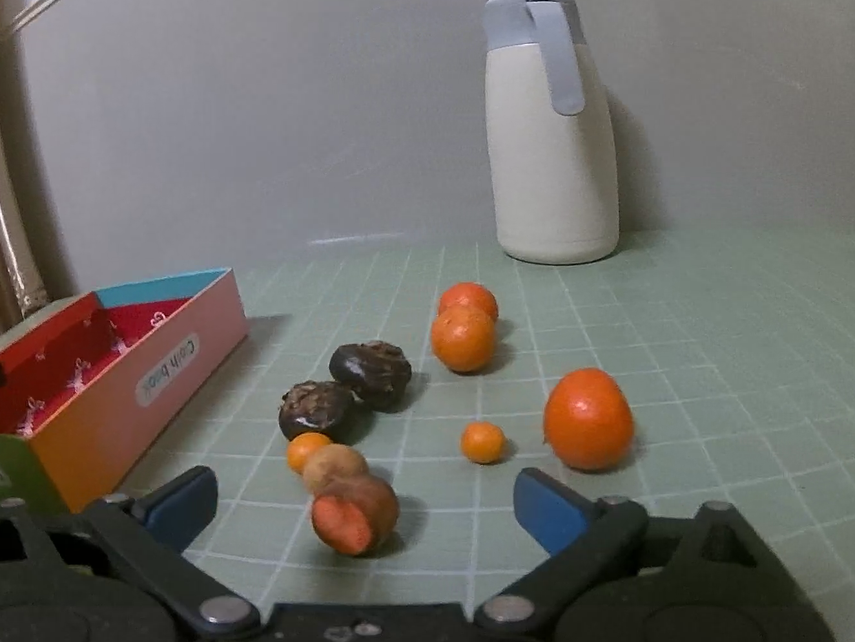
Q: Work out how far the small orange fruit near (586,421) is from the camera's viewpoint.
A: Around 182 millimeters.
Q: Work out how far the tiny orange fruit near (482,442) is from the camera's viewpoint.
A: Around 213 millimeters.
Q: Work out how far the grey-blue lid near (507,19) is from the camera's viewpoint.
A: Around 354 millimeters.
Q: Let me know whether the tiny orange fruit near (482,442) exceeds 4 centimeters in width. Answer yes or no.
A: No.
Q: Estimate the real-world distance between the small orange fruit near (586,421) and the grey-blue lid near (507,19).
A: Around 385 millimeters.
